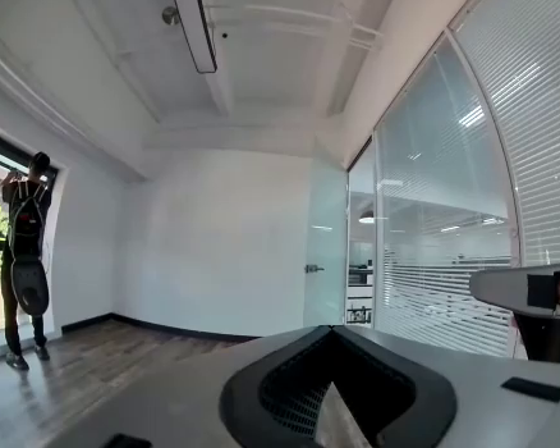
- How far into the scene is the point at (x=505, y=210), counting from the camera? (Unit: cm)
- It's roughly 38.5 cm from the lens.
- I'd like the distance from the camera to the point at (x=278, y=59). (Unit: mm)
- Estimated at 2023 mm.
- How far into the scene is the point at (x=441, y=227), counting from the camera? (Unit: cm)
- It's about 72.3 cm away.
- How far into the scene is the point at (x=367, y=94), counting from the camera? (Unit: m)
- Looks like 1.730 m.
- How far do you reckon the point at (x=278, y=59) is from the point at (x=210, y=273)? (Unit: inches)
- Estimated: 107.8 in.
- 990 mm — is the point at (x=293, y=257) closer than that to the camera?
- no
